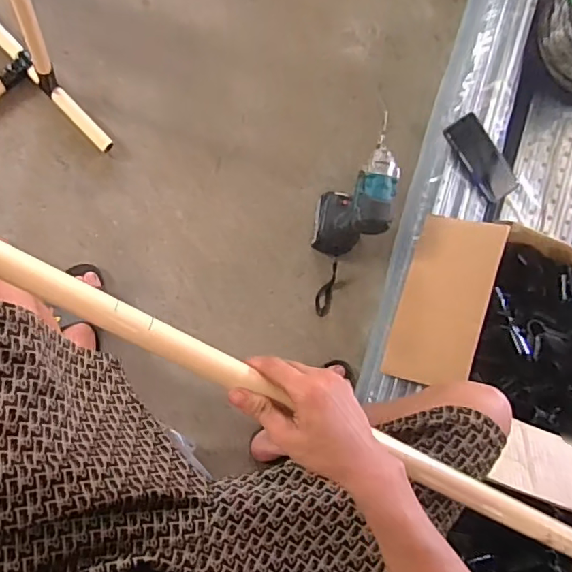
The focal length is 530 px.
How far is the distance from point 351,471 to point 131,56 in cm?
98.0

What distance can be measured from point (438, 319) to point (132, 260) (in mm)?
561

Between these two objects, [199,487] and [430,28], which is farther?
[430,28]

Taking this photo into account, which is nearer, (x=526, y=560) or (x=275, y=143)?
(x=526, y=560)

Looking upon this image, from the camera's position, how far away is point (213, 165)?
43.46 inches

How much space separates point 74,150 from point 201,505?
2.503ft

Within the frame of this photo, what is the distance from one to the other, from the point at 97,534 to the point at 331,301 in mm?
729

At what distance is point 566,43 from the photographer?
1.148 metres

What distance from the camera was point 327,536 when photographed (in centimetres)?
51.0

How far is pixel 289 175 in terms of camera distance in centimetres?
113.6

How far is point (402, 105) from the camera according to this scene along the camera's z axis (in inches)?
47.58

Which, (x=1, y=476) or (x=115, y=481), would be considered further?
(x=115, y=481)

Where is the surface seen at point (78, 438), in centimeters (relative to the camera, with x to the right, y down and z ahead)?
(-21.2, 15.6, 50.3)

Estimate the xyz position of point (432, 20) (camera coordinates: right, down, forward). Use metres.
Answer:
(0.299, -0.549, 1.284)

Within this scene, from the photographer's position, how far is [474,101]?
1.078 m

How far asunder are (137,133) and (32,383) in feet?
2.338

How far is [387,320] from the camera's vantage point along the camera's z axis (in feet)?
3.345

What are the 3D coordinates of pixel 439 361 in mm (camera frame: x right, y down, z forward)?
(248, 136, 913)

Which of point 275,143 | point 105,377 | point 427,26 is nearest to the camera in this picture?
point 105,377

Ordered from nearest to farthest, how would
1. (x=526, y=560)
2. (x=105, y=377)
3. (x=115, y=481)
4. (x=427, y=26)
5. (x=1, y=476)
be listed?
(x=1, y=476), (x=115, y=481), (x=105, y=377), (x=526, y=560), (x=427, y=26)

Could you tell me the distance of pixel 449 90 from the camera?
1.201 metres

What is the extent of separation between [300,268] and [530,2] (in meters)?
0.655

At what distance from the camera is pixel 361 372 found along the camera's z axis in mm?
1029
